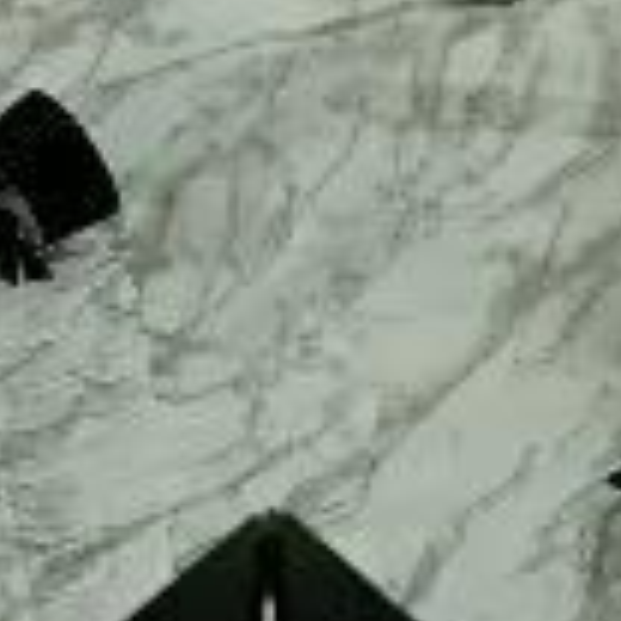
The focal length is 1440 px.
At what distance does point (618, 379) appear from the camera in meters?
0.451

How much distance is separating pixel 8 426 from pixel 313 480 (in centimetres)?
9.1

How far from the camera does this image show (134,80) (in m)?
0.380

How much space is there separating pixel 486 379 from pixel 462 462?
0.026 meters

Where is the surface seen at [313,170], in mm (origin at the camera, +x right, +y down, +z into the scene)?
(1, -39, 404)

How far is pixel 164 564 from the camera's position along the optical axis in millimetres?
377

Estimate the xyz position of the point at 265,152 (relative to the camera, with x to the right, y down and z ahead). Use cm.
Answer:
(-1.2, -4.4, 39.8)

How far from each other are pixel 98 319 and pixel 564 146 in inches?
6.27

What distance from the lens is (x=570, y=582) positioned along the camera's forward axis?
442mm

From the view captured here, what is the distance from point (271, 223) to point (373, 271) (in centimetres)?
3.4

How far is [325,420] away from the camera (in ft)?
1.331

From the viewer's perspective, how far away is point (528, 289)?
0.436 m

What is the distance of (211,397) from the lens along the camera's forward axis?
0.389m

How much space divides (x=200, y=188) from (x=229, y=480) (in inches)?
3.16

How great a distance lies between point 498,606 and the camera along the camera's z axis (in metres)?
0.431

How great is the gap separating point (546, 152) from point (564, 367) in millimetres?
65

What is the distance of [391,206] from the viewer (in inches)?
16.35

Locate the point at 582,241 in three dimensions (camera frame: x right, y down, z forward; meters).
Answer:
(0.083, -0.021, 0.445)
